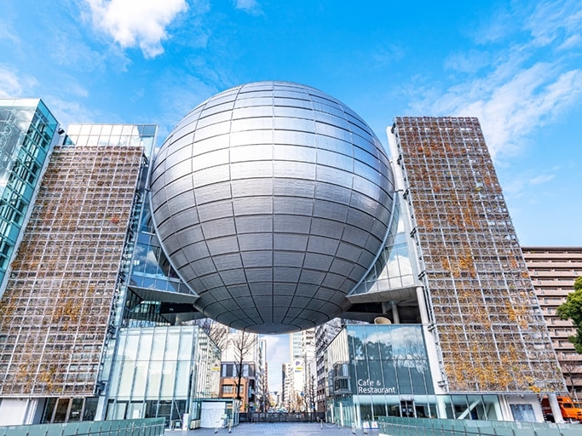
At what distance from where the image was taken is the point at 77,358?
2571 cm

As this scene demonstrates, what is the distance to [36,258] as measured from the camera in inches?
1141

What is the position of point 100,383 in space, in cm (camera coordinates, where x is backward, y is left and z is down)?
(-2573, 1347, 1168)

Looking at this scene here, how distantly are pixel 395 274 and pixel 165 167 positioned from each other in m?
21.7

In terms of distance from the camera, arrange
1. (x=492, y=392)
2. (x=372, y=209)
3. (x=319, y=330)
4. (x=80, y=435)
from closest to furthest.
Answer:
(x=80, y=435)
(x=492, y=392)
(x=372, y=209)
(x=319, y=330)

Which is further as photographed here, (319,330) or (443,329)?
(319,330)

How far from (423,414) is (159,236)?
2484cm

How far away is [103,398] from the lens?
25.8m

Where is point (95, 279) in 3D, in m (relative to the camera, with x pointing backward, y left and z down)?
(-28.41, 15.21, 4.81)

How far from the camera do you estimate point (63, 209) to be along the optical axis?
31.2 meters

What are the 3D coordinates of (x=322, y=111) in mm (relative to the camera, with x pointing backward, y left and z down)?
(-32524, -2727, -9334)

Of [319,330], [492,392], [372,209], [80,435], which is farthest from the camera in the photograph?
[319,330]

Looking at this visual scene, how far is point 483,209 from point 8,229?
39169 mm

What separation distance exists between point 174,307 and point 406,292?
22.6 m

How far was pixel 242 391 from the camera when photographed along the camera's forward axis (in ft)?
218

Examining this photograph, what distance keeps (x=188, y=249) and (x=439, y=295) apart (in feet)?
65.4

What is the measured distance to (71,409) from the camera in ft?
84.6

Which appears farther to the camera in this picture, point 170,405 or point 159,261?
point 159,261

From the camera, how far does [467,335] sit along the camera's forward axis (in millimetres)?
26910

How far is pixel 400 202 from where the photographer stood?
33658 millimetres

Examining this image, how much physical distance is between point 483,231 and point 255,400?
2437 inches

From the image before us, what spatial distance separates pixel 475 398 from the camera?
85.6 feet

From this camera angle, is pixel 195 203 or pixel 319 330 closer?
pixel 195 203
